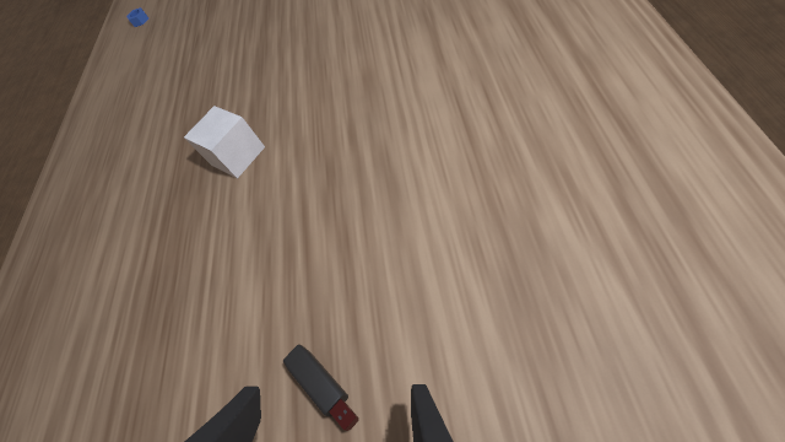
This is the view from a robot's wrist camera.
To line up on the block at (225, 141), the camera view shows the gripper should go up.
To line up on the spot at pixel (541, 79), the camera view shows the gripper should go up.
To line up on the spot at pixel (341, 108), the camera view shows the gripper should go up.
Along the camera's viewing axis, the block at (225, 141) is 29 cm out.
